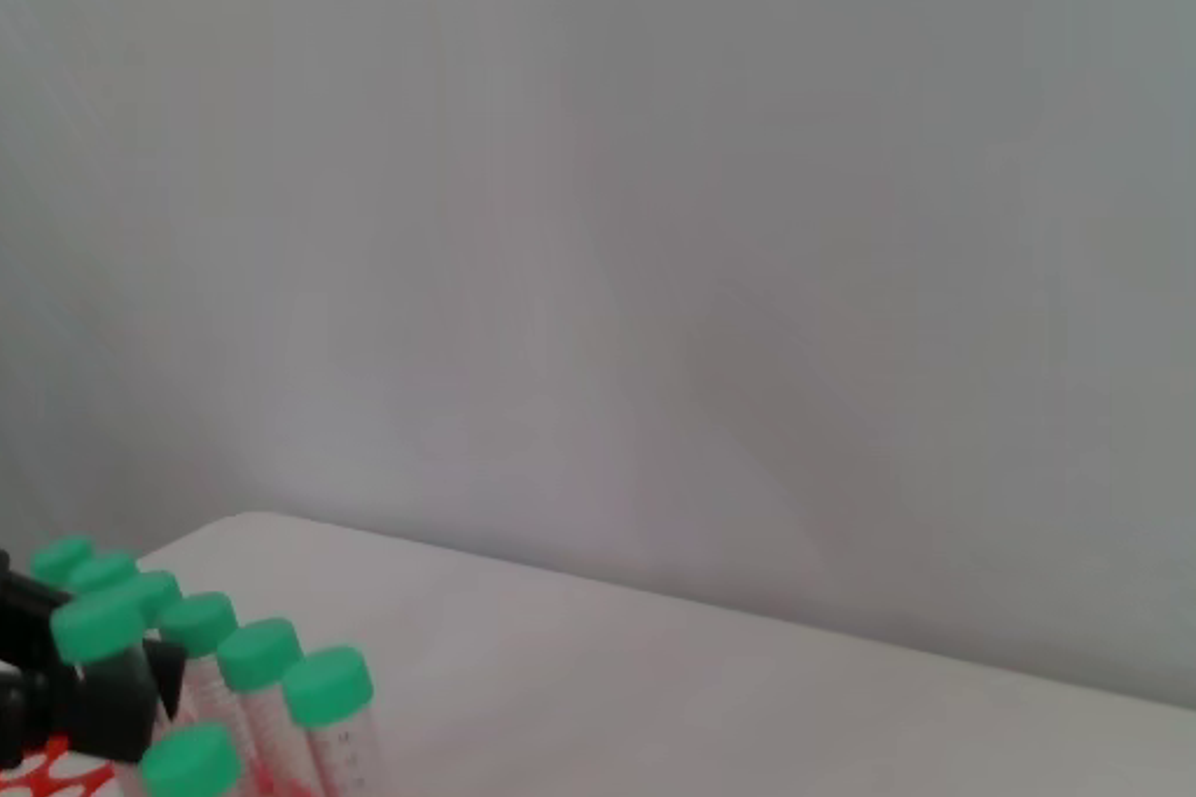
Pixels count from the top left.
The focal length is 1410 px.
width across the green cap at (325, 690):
2.0 centimetres
